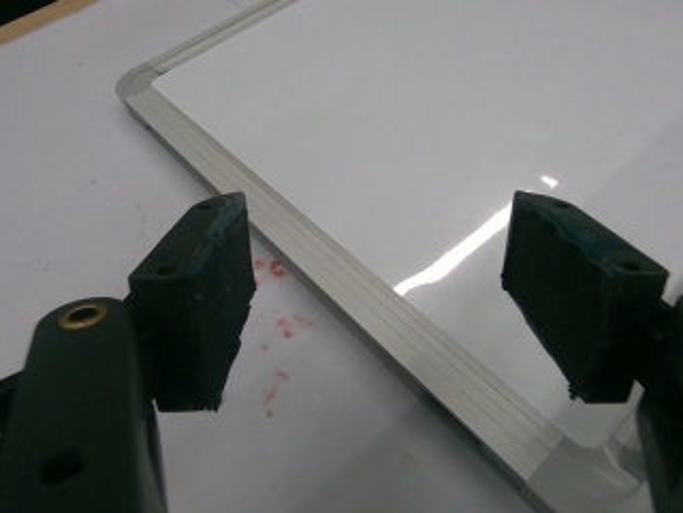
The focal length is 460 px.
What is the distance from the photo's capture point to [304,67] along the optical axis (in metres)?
0.25

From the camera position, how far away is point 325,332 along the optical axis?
158 millimetres

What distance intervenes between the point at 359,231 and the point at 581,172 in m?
0.09

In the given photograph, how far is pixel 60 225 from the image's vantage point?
21.0cm

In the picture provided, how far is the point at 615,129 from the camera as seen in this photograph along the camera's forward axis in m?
0.19

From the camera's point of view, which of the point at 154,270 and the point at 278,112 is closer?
the point at 154,270

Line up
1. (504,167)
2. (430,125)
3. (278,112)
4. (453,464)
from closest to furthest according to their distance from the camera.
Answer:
(453,464) < (504,167) < (430,125) < (278,112)

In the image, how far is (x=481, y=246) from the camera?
0.16m

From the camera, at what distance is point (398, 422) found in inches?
5.37

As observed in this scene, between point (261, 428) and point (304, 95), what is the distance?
16.1 centimetres

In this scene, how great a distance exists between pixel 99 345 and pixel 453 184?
14.6cm

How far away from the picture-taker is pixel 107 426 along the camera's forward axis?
5.5cm

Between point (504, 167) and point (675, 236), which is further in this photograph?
point (504, 167)

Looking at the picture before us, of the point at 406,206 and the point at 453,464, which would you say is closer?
the point at 453,464

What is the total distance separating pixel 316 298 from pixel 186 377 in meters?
0.09

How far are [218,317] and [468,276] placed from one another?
0.319 ft

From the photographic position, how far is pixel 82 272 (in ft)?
0.63

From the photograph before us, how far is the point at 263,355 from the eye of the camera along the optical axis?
0.16 meters

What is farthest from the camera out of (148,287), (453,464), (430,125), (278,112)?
(278,112)

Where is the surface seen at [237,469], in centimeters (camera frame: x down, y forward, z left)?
(6.2, 13.5, 3.0)

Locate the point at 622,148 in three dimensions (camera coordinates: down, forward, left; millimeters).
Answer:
(-43, 180, -112)

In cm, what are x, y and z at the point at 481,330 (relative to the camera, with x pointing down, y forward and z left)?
(2.3, 14.6, -4.5)

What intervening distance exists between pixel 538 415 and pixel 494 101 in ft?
0.47
